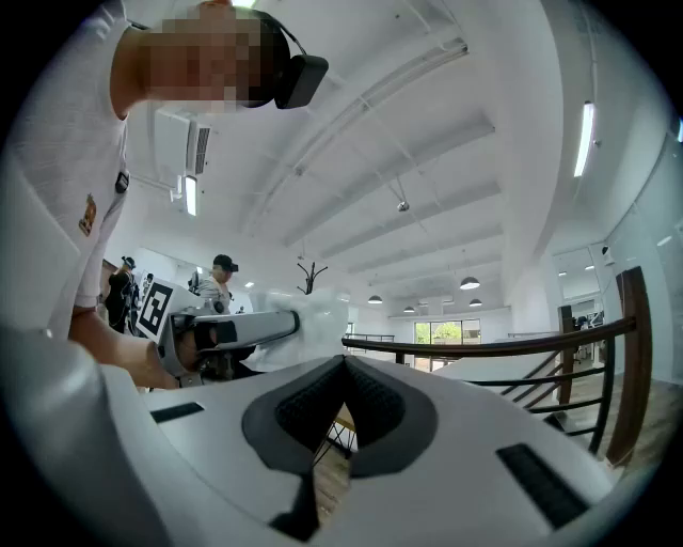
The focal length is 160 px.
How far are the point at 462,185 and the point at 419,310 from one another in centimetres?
593.3

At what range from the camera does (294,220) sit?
15.016 feet

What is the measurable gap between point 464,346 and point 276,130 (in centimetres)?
371.2

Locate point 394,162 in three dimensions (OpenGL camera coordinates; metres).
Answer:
(1.011, 2.197, -2.763)

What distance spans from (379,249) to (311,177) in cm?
361.7

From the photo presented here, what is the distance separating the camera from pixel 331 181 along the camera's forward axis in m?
3.300

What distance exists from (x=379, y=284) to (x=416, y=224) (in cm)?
365.6

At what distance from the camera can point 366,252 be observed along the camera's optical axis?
20.379 ft

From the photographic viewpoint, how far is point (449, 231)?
442.8 cm

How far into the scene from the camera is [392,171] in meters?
2.873

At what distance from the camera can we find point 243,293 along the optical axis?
6263 mm

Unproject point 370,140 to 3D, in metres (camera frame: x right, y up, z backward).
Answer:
(0.490, 2.373, -2.381)

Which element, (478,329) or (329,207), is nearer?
(329,207)

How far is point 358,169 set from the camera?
298.7cm

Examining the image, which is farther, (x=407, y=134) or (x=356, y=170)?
(x=356, y=170)

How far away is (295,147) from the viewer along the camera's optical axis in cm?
241.8

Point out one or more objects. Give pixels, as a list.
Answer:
- railing (513, 347)
- white wad (303, 327)
